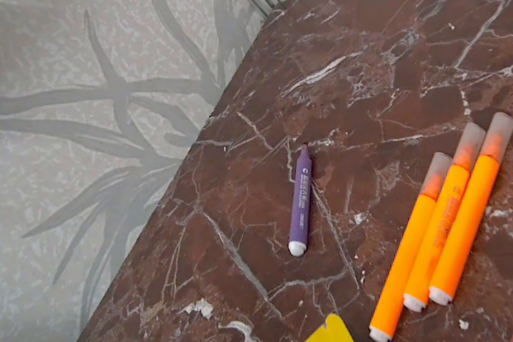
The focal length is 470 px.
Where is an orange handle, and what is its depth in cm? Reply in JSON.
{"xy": [458, 247], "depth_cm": 29.9}
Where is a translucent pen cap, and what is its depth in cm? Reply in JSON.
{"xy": [503, 126], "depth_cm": 33.3}
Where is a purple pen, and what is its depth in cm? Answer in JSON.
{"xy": [306, 161], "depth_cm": 46.7}
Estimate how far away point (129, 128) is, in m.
0.708
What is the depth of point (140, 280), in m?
0.566
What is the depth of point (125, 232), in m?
0.694
